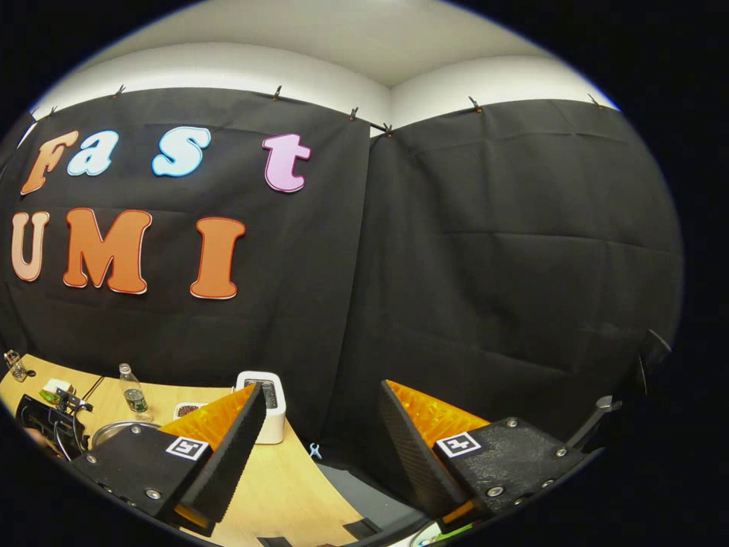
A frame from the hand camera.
<question>I want to know how far the point at column 295, row 156 is from the camera. Give it in centimetres.</question>
<answer>Roughly 76.0 cm.</answer>
<question>Let me check the distance from the point at column 461, row 137 to the point at column 295, row 156. Give it in centimetres.</question>
<answer>Roughly 61.3 cm.</answer>
<question>What's the distance from my viewpoint to the point at column 452, row 317? Give it in centimetres.</question>
<answer>Roughly 65.8 cm.</answer>
<question>Any idea how far the point at column 190, row 357 is from the point at column 425, row 314? Give it in centimetres.</question>
<answer>Roughly 81.7 cm.</answer>
<question>The point at column 217, row 173 — depth? Give it in centimetres.</question>
<answer>Roughly 61.1 cm.</answer>
<question>What's the range from the camera to the point at column 427, row 362? Give it in centimetres.</question>
<answer>Roughly 67.0 cm.</answer>
<question>From where this photo was taken, how far away is the point at column 425, row 314? Give it in centimetres.</question>
<answer>Roughly 71.6 cm.</answer>
